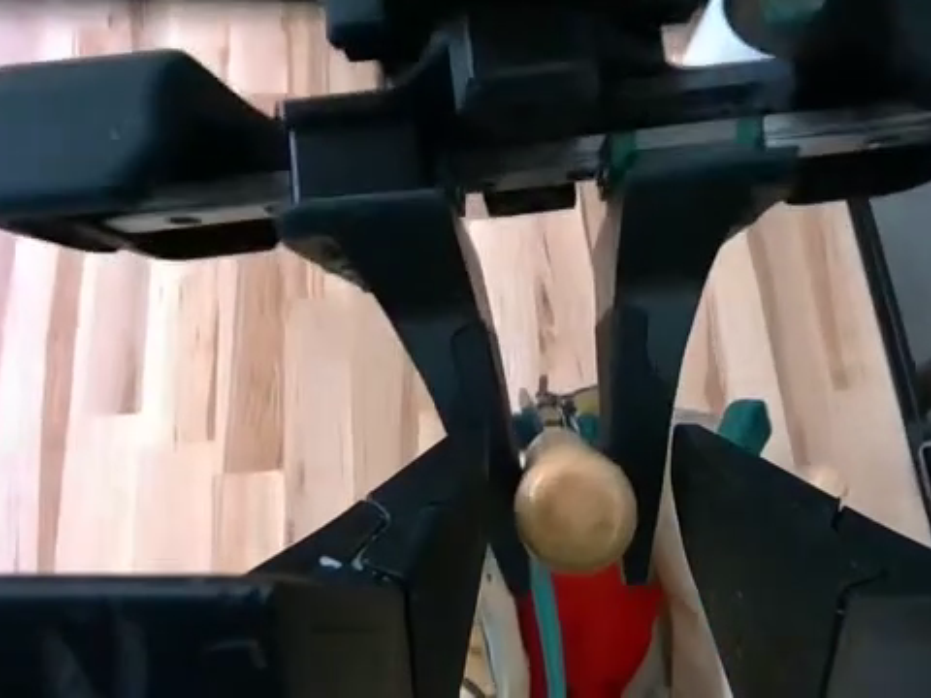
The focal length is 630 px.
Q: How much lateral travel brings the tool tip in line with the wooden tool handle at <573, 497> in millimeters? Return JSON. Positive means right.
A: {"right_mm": -4}
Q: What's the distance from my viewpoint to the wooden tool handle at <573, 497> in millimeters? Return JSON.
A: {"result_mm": 87}
